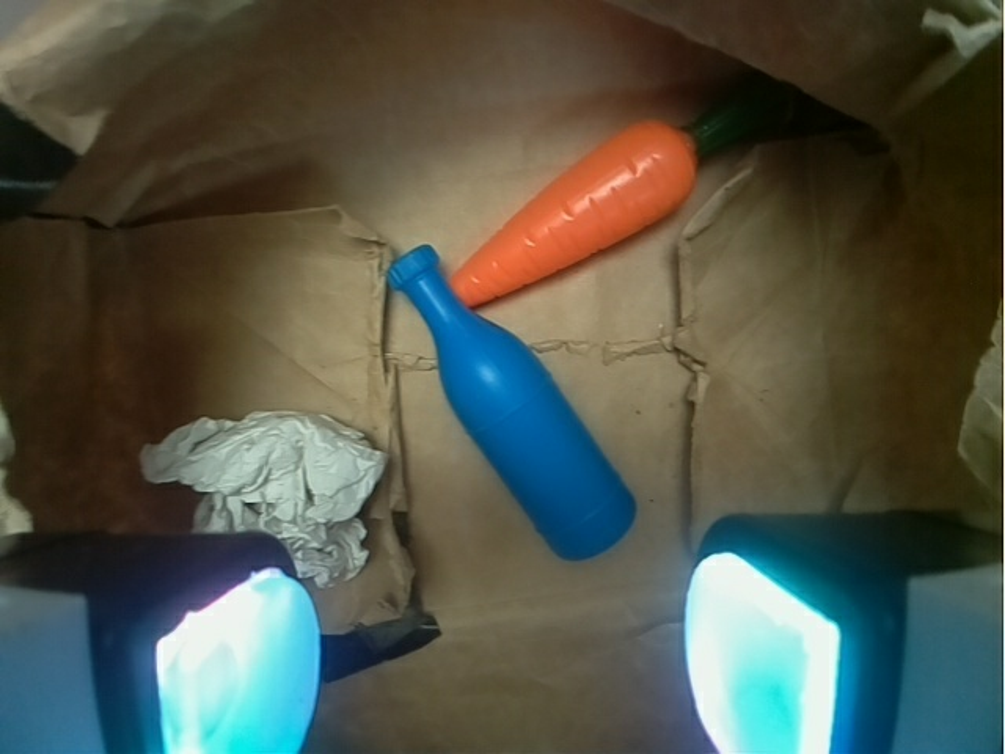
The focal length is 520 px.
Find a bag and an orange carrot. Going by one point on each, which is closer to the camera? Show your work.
Bag: at (220, 314), depth ≈ 17.8 cm
Orange carrot: at (584, 209), depth ≈ 15.5 cm
Comparison: 15.5 < 17.8
Closer: orange carrot
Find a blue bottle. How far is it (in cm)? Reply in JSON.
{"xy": [515, 412], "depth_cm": 15.3}
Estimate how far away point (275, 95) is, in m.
0.150
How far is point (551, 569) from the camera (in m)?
0.189
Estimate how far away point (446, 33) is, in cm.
14.8
